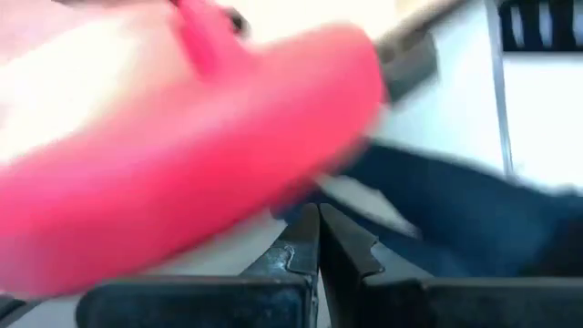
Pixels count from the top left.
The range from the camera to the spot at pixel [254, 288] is 1.4 inches.
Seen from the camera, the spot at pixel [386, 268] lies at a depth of 2.4 inches.
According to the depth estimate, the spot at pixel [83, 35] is 6.2 inches from the camera.
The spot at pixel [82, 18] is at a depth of 6.1 inches.
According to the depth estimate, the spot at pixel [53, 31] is 6.0 inches from the camera.
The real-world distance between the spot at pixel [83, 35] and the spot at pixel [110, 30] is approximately 0.5 inches.
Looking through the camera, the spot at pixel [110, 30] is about 6.4 inches away.
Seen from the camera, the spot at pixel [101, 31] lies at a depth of 6.3 inches.
